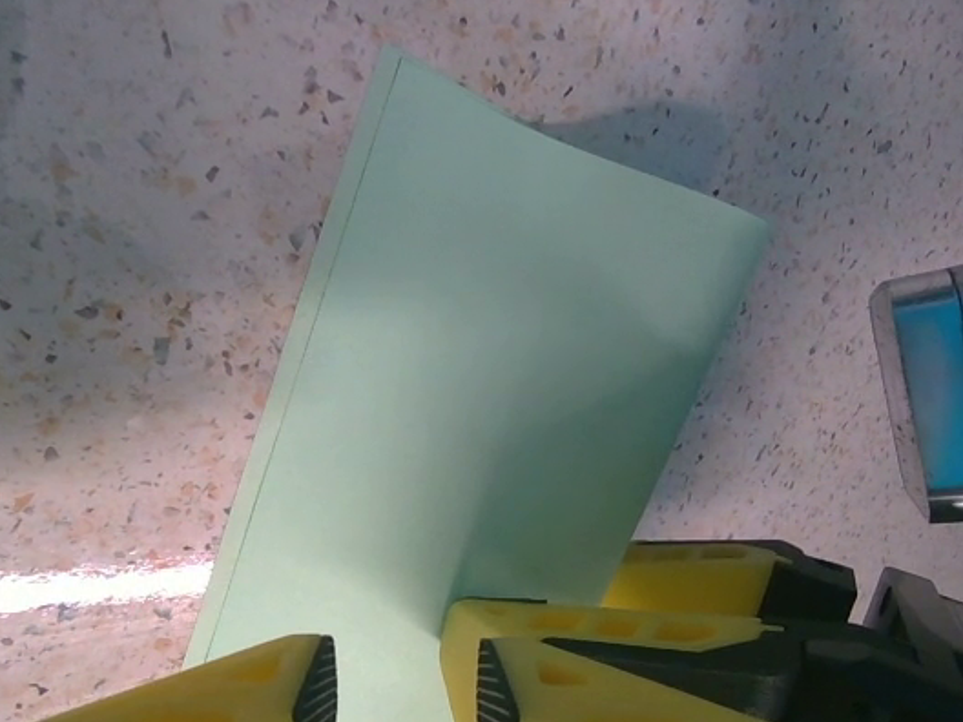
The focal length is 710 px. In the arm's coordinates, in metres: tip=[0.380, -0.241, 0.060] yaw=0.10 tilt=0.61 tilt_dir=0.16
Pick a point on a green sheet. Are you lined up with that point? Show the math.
Green sheet: at (517, 374)
Where the gripper would land if lowered straight down: (255, 503)
Offset right in the picture: about 0.054 m
Offset up in the picture: about 0.016 m
Picture right, in the arm's axes = (cos(yaw), sin(yaw)) = (cos(0.10), sin(0.10)) = (0.995, 0.100)
Picture up, in the arm's axes = (-sin(yaw), cos(yaw)) = (-0.100, 0.995)
Move = offset right * picture right + offset up * picture up = 0.054 * (0.995, 0.100) + 0.016 * (-0.100, 0.995) = (0.052, 0.021) m
Goal = tip + move = (0.380, -0.241) + (0.052, 0.021) = (0.432, -0.220) m
Distance to move = sqrt(0.052^2 + 0.021^2) = 0.056 m
Lined up (within 0.02 m)? 0.056 >= 0.02, so no
